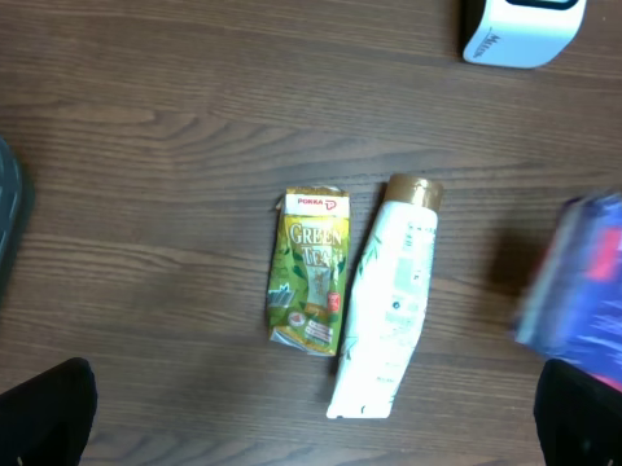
1. depth of the point at (382, 198)
It's 0.395 m away.
2. depth of the point at (61, 343)
It's 0.357 m away.
3. depth of the point at (349, 69)
It's 0.404 m away.
